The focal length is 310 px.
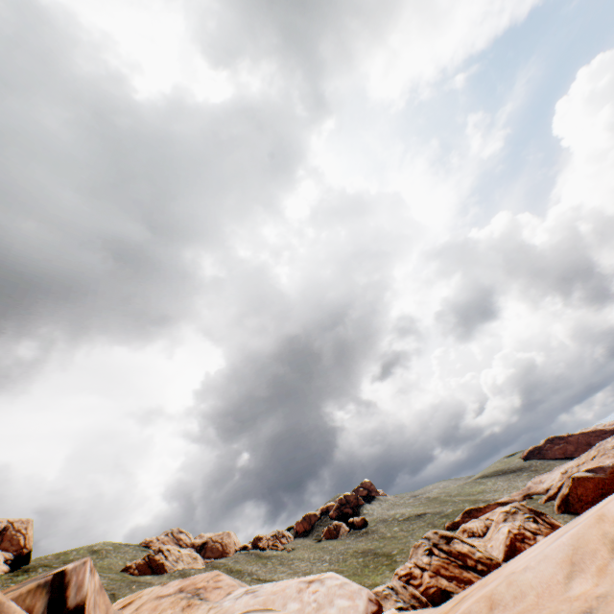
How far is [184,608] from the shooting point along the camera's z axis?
1773cm

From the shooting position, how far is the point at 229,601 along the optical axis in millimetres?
17859

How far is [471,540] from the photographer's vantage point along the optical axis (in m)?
55.3

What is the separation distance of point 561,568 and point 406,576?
55219mm

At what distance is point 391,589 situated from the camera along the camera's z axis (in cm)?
3619

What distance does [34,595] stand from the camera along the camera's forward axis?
8.04m

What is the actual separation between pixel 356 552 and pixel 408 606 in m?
42.3

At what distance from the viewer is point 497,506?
67.7m

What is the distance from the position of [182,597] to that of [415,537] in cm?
6752

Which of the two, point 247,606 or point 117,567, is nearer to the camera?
point 247,606

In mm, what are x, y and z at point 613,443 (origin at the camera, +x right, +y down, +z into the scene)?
(74696, 33315, 74812)

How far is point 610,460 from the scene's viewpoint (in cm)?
5588

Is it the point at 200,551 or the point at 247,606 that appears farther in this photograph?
the point at 200,551

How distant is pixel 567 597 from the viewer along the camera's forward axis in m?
2.37

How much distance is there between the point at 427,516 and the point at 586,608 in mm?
95595

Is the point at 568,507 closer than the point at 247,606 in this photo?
No

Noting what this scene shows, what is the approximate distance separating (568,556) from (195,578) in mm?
26531

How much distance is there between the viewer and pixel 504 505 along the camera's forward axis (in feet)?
224

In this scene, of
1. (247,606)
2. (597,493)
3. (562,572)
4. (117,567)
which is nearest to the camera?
(562,572)

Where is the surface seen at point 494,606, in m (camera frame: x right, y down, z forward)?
(1.68, 2.69, 2.75)

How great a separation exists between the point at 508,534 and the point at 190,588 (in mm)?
47875

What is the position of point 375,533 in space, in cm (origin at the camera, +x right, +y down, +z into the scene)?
(1712, 5663, 7662)

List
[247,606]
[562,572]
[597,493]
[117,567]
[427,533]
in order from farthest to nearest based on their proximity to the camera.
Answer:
[117,567] > [597,493] > [427,533] > [247,606] > [562,572]
